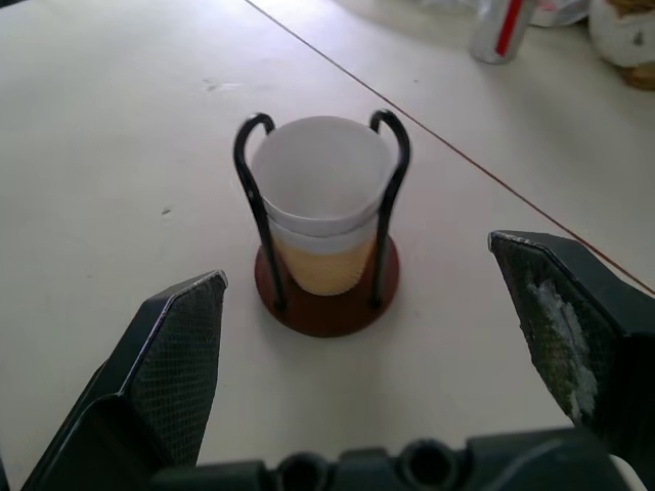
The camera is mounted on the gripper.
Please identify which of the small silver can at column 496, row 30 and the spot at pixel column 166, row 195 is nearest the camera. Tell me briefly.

It's the spot at pixel column 166, row 195.

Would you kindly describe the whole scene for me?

A holder with a round reddish-brown base and curved black uprights stands on a pale surface, with white cups stacked inside it. A thin reddish-brown line runs diagonally across the surface, and a silver and red cylindrical object is partly visible near the top right. Dark gripper fingers reach in from the left and right at the bottom of the view.

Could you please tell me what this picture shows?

It shows white cups nested in a holder with a reddish-brown round base and black uprights, standing on a pale surface between two dark gripper fingers.

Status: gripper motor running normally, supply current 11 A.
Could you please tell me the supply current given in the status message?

11 A

